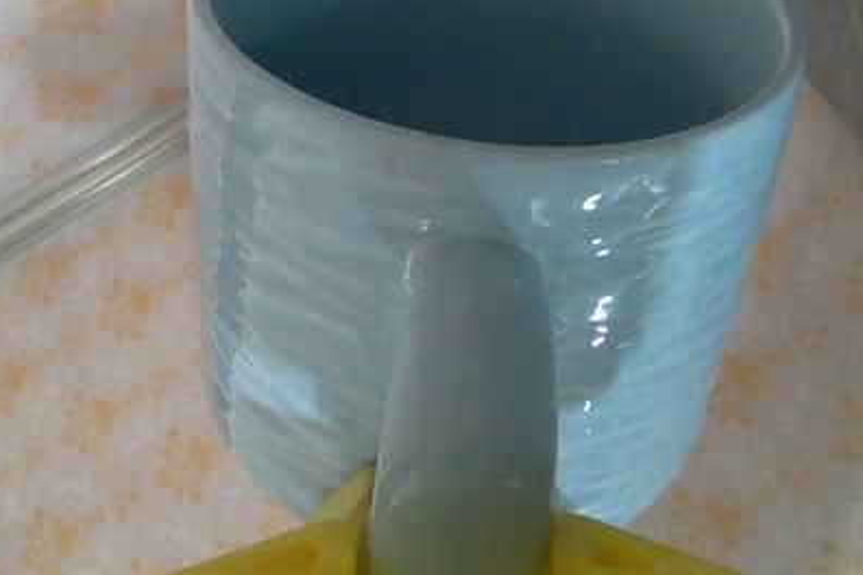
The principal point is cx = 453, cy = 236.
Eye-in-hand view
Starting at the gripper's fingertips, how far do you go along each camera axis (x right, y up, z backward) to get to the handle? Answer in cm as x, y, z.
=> (0.1, 1.5, 1.6)
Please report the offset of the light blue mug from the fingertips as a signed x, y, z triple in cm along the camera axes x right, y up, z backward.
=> (0.8, 6.1, -7.2)
